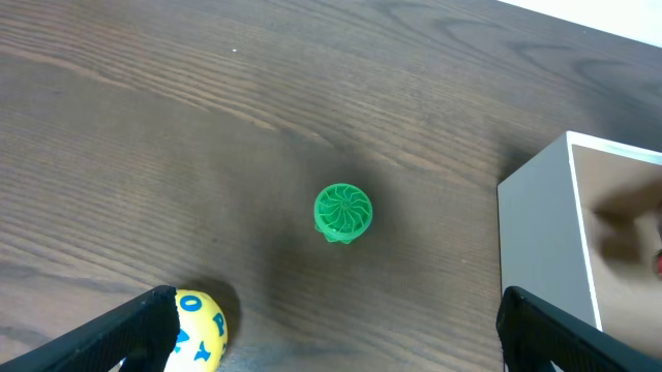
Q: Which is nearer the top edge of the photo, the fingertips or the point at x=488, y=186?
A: the point at x=488, y=186
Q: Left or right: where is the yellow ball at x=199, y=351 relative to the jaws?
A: left
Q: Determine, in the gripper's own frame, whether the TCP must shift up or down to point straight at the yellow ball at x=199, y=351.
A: down
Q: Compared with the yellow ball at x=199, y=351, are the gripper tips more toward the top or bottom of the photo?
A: top
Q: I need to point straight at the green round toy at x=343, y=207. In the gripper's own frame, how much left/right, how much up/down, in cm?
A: 0.9 cm right, 7.4 cm down
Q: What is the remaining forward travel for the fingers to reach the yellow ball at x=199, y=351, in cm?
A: 6.8 cm
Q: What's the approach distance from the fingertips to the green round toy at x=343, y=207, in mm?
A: 186 mm
